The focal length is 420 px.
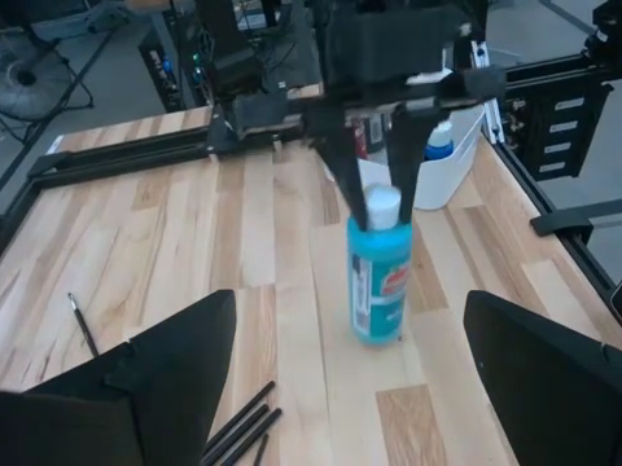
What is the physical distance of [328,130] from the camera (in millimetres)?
265

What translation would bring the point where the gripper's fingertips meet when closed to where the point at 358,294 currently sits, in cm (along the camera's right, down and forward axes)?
(2.6, 3.0, 22.9)

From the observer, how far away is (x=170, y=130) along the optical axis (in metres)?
0.79

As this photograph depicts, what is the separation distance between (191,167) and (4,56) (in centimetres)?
301.1

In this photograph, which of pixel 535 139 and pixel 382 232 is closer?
pixel 382 232

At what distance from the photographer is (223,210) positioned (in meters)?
0.60

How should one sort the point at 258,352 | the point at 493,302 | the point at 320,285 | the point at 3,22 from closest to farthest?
the point at 493,302
the point at 258,352
the point at 320,285
the point at 3,22

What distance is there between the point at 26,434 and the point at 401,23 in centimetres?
22.8

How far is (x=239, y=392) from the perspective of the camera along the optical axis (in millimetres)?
395

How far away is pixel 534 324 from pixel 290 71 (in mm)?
2757

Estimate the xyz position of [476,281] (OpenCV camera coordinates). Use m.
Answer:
(0.174, 0.051, 0.437)

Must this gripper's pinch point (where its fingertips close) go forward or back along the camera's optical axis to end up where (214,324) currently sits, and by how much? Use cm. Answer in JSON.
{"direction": "back", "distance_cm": 2.2}

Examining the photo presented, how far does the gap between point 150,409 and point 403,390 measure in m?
0.34

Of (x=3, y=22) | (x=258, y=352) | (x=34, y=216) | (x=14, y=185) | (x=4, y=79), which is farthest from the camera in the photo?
(x=3, y=22)

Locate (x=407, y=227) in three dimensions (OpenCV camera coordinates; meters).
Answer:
(0.070, -0.004, 0.303)

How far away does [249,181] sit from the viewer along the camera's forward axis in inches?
25.05

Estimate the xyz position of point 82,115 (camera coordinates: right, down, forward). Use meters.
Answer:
(-1.634, -0.839, 3.032)

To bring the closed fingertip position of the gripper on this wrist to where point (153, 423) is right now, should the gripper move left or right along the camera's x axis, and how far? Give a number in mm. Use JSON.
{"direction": "left", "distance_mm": 36}

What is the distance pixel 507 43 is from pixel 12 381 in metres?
3.07

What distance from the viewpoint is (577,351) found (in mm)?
71

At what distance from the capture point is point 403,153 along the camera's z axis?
0.29m

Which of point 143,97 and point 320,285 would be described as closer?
point 320,285

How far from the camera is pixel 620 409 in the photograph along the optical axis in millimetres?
59

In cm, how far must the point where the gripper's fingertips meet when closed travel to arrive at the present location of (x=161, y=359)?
5.6

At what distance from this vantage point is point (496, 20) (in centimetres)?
298.3

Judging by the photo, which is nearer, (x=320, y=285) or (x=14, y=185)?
(x=320, y=285)

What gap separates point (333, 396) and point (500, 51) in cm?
284.2
